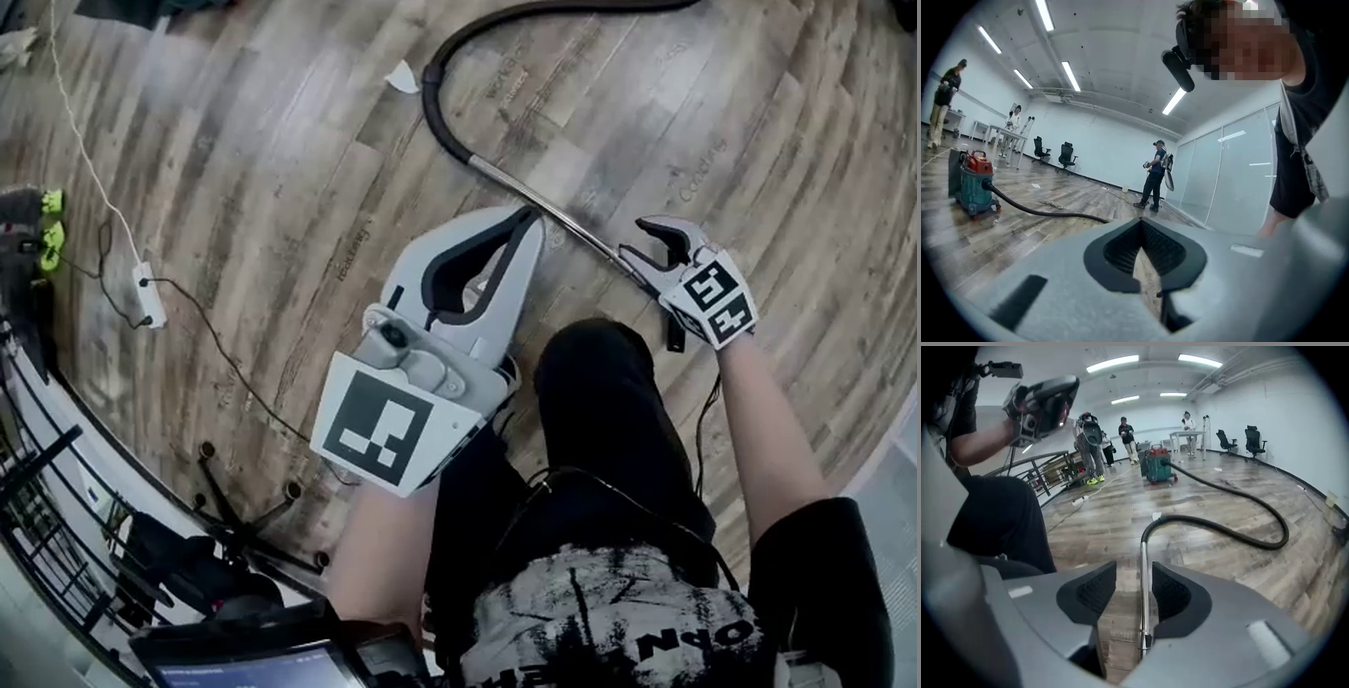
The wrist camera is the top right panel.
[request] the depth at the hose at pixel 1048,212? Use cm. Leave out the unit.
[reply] 80.8
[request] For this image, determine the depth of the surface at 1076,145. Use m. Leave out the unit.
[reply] 3.652
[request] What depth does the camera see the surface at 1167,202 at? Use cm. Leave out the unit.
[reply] 372.0
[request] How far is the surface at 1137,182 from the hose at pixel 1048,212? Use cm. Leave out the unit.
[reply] 331.6
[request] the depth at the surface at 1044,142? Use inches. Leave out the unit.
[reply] 132.7
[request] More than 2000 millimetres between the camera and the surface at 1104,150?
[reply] yes
